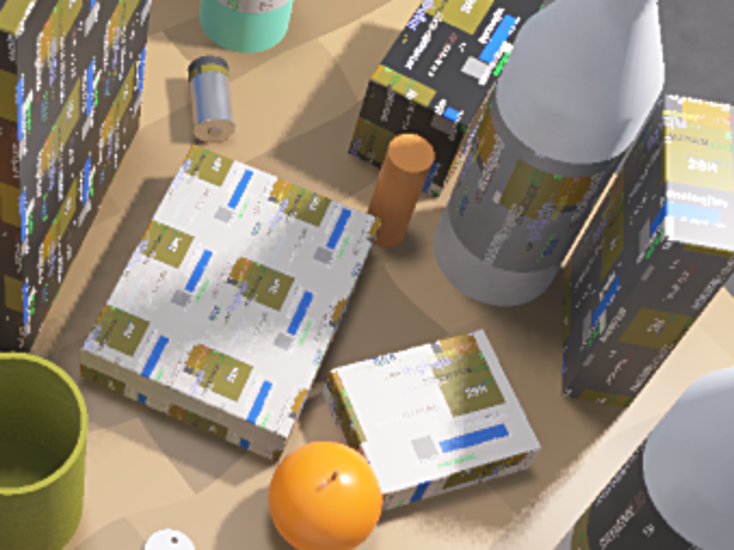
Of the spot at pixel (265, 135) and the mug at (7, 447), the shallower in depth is the mug at (7, 447).
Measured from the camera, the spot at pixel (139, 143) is 91.7 centimeters away.
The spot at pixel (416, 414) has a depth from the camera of 82.5 centimeters.
